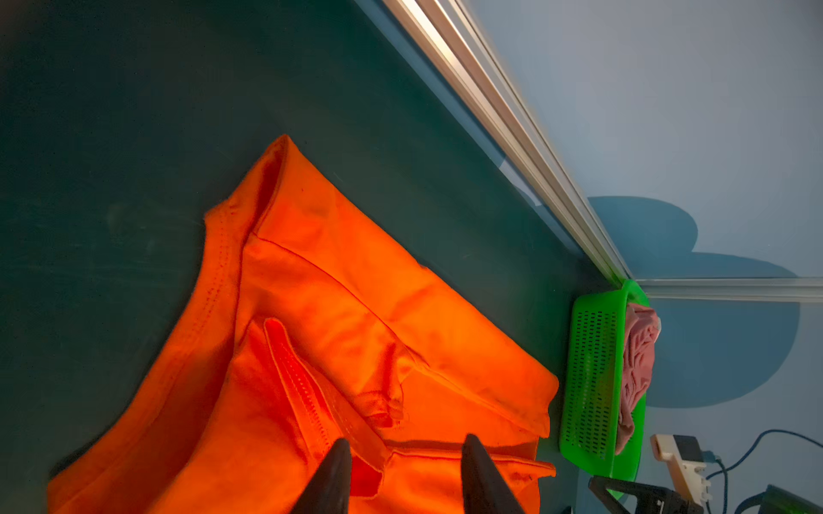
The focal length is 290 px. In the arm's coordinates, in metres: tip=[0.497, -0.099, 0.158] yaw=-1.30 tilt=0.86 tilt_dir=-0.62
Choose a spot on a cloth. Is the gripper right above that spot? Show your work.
Cloth: pixel (324, 341)
Going straight down, the gripper lands at: (269, 361)
Error right in the image ≈ 0.045 m
Error up in the image ≈ 0.005 m
Image right, in the arm's axes = (cos(yaw), sin(yaw)) = (cos(-1.30), sin(-1.30)) = (0.267, -0.964)
Image up, in the arm's axes = (-sin(yaw), cos(yaw)) = (0.964, 0.267)
Move = error right * image right + error up * image up = 0.045 * (0.267, -0.964) + 0.005 * (0.964, 0.267) = (0.017, -0.042) m
Goal = tip + move = (0.497, -0.099) + (0.017, -0.042) = (0.514, -0.141) m
Distance to move = sqrt(0.017^2 + (-0.042)^2) = 0.045 m
Lined up (within 0.02 m)? 0.045 >= 0.02, so no
